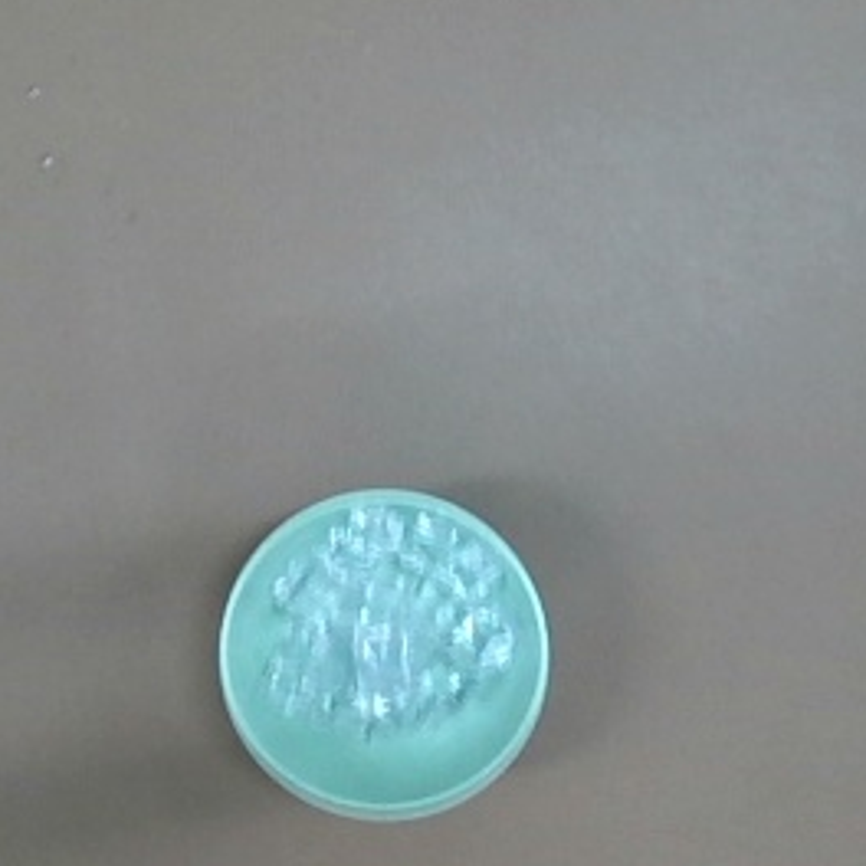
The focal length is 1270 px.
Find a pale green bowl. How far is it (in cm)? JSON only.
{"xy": [418, 772], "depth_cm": 54.4}
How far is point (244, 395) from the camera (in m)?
0.560
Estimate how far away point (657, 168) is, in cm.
55.3
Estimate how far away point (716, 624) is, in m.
0.574
